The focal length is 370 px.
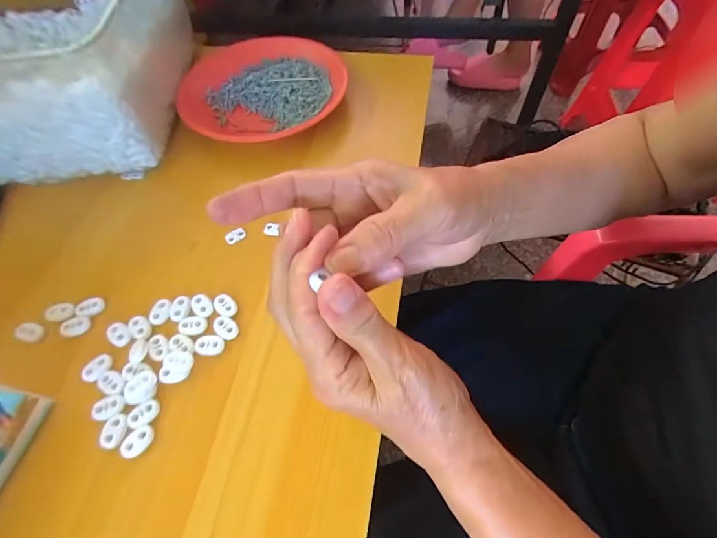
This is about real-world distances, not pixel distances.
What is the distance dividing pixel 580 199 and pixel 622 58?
993mm

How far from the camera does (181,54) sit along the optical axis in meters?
0.454

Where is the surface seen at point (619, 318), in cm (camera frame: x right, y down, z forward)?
(28.1, 5.3, 39.8)

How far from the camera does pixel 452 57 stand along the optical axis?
117.1 centimetres

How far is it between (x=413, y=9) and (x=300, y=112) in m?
1.518

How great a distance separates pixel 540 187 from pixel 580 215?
0.064 metres

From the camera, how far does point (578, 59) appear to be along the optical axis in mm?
1093

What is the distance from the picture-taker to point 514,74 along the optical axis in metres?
1.205

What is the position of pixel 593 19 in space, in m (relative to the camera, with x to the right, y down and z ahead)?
(0.637, -0.677, 1.005)

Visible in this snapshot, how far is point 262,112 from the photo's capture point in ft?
1.419

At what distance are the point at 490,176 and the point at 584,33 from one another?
1.138 meters

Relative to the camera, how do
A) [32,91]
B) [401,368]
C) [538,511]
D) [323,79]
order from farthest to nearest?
[323,79], [32,91], [538,511], [401,368]

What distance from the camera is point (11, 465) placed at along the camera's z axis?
9.57 inches

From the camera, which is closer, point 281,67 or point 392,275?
point 392,275

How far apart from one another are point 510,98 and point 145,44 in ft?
3.945

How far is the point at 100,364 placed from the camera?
28.5cm

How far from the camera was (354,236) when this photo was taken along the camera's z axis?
18.6 cm

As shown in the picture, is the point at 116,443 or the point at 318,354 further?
the point at 116,443

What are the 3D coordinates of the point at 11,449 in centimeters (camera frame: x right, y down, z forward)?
(-22.9, 11.9, 24.5)

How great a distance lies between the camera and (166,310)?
12.13 inches

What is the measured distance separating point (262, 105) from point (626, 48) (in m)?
1.025

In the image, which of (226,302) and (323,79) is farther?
(323,79)

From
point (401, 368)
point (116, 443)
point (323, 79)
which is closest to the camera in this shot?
point (401, 368)
